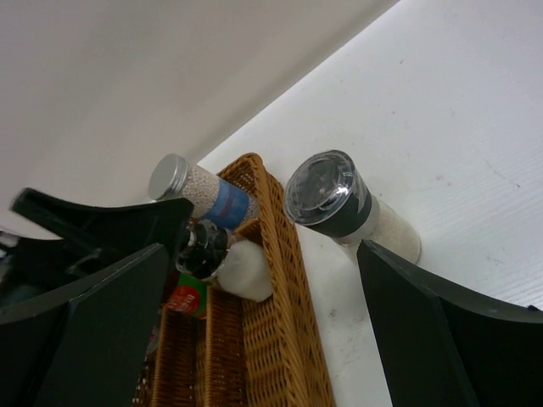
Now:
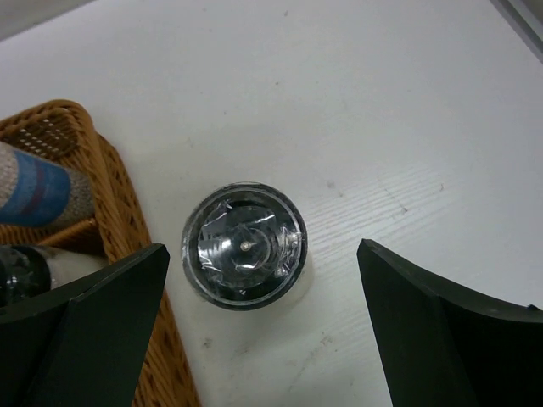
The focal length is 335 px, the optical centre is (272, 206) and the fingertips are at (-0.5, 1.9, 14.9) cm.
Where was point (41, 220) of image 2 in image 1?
[231, 222]
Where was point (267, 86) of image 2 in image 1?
[385, 117]
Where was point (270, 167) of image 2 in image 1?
[386, 174]
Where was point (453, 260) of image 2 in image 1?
out of view
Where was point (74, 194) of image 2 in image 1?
[251, 208]
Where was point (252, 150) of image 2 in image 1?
[372, 164]
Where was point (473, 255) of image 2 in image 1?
out of view
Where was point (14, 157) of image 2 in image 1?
[218, 180]
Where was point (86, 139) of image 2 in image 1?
[257, 171]
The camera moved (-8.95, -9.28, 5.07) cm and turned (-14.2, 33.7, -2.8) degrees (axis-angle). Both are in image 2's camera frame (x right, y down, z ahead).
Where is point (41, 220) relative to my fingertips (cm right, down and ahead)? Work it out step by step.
Same point in image 1: (231, 222)
Lens distortion: small
Without the rotation = (231, 222) rotated by (14.2, -33.7, 2.8) degrees = (-20, 118)
Disparity in y = 118 - 220 = -102 px
Pixels from centre = 118 - 206 = -88 px
Depth = (focal length · move down - pixels from centre · move ahead) / disparity = (335 · (-9.28) - (-88) · 5.07) / (-102) = (-3108.8 - (-446.16)) / (-102) = -2662.64 / (-102) = 26.1 cm
Right of the camera ≈ -18.3 cm
Down from the camera ≈ 1.1 cm
From the fingertips = (right, down, depth) - fingertips = (-18.3, 1.1, 26.1) - (-0.5, 1.9, 14.9) = (-17.8, -0.8, 11.2) cm
If I closed now, would that point be between the fingertips? no
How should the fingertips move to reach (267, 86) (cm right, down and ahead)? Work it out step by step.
Same point in image 1: (385, 117)
Lens distortion: small
Without the rotation = (385, 117) rotated by (14.2, -33.7, 2.8) degrees = (189, 22)
Disparity in x = 189 - 267 = -78 px
Pixels from centre = 189 - 272 = -83 px
Depth = (focal length · move right - pixels from centre · move ahead) / disparity = (335 · (-8.95) - (-83) · 5.07) / (-78) = (-2998.25 - (-420.81)) / (-78) = -2577.44 / (-78) = 33.0 cm
Right of the camera = (x - centre x) · depth / focal length = (267 - 272) · 33.0 / 335 = -0.5 cm
Down from the camera = (y - centre y) · depth / focal length = (86 - 206) · 33.0 / 335 = -11.8 cm
From the fingertips = (right, down, depth) - fingertips = (-0.5, -11.8, 33.0) - (-0.5, 1.9, 14.9) = (0.0, -13.7, 18.1) cm
If I closed now, would that point be between the fingertips? no
